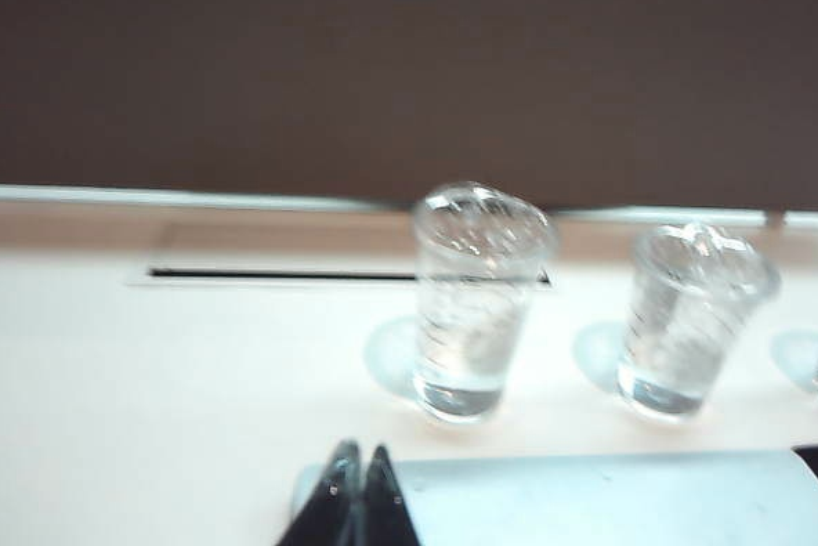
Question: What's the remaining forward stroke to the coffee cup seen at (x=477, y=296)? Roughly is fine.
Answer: Around 25cm

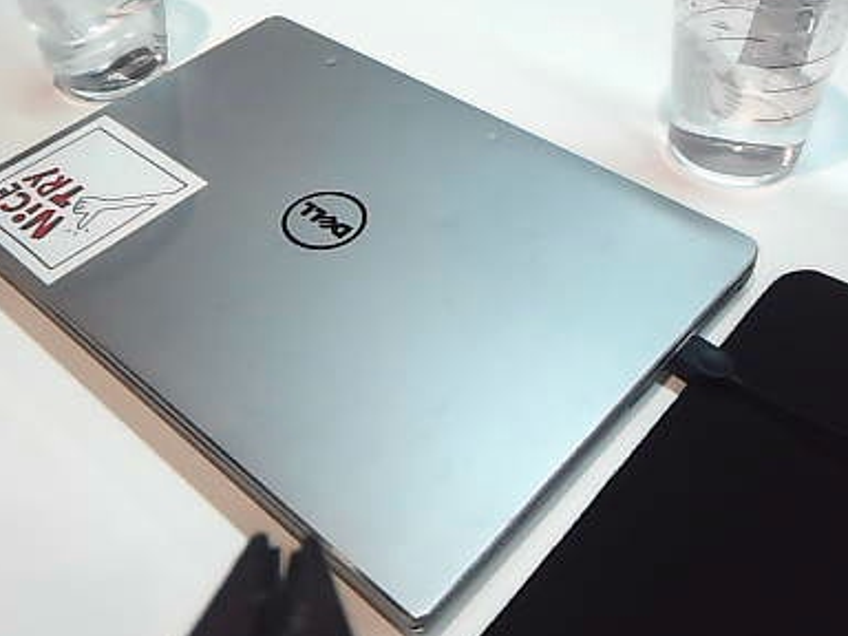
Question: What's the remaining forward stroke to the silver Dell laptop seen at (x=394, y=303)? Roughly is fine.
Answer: Around 28cm

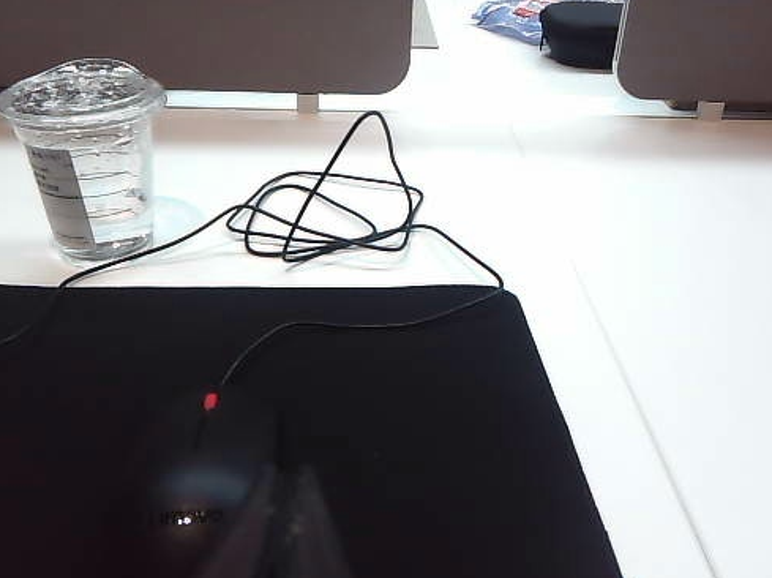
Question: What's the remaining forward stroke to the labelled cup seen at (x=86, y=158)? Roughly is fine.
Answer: Around 31cm

